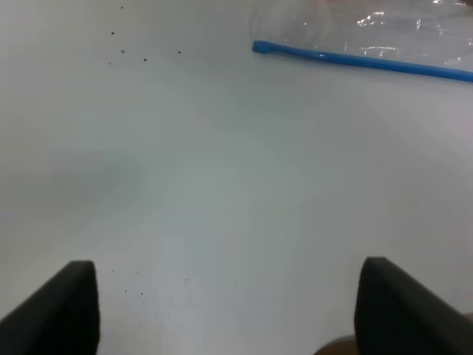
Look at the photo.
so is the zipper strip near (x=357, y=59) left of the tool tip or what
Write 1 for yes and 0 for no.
0
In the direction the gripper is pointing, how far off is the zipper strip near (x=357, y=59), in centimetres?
36.8
